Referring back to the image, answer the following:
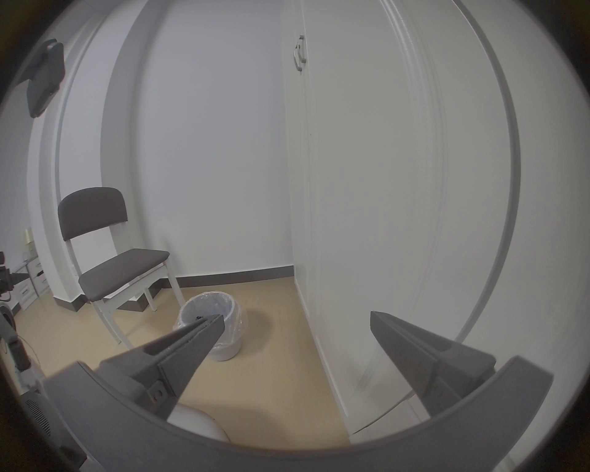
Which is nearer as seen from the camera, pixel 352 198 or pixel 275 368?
pixel 352 198

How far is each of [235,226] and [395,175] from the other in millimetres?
982

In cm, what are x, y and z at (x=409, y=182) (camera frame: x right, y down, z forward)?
(10.5, -5.0, 12.2)

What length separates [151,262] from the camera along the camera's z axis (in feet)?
1.618

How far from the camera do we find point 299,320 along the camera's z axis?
778 millimetres

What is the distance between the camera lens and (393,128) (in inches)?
4.86

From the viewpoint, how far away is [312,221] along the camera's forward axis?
0.438 meters

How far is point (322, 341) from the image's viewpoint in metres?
0.463

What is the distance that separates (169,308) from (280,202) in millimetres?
1016

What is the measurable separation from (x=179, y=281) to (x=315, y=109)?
1.319 meters

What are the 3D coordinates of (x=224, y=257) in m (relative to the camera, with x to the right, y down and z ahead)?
(-0.487, 0.142, 1.037)

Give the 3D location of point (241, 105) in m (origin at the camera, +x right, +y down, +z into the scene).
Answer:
(-0.327, -0.797, 0.767)

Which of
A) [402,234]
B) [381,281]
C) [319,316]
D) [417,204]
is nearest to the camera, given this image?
[417,204]

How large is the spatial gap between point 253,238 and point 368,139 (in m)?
0.956

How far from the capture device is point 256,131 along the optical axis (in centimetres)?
83.9

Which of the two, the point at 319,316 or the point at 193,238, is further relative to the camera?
the point at 193,238

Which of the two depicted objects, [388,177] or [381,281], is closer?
[388,177]

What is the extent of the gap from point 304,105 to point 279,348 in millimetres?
894

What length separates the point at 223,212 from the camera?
0.948m

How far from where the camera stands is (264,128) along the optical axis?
2.760 ft

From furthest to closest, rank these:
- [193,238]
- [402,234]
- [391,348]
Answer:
[193,238], [402,234], [391,348]

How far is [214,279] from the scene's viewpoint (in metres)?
1.065

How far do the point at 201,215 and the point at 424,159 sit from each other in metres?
1.088
